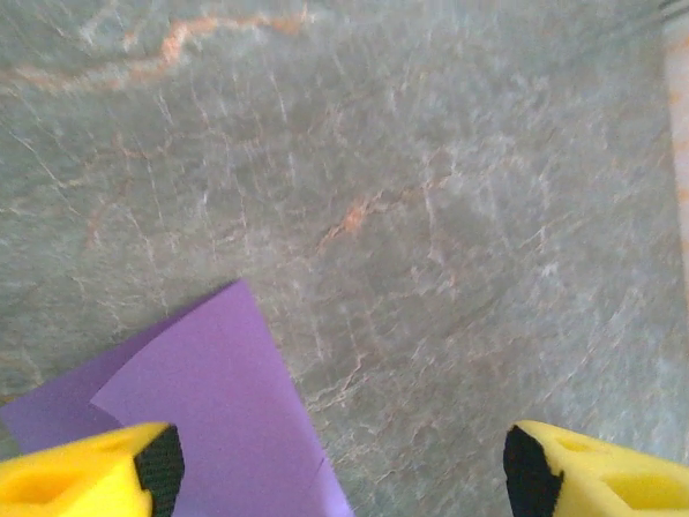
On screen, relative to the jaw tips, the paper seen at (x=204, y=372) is higher.
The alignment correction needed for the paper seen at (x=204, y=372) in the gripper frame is 5.3 cm to the left and 4.2 cm down.
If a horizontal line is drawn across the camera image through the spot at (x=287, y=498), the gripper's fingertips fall above it.
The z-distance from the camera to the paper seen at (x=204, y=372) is 18.3 cm.
